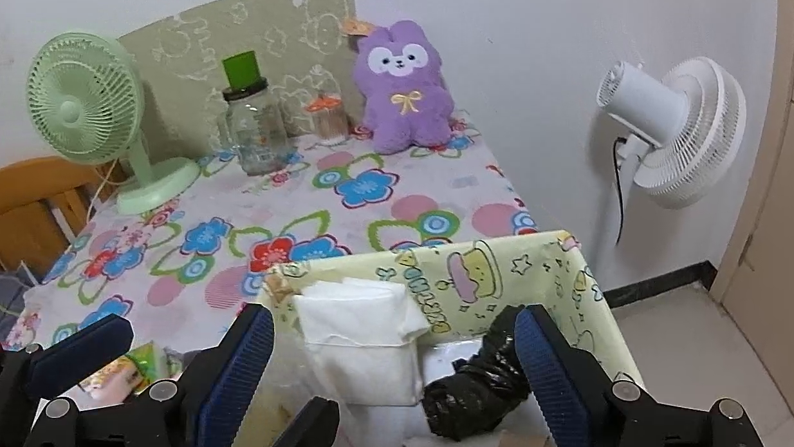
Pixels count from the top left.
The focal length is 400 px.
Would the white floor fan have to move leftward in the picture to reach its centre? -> yes
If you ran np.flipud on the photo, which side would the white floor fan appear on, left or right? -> right
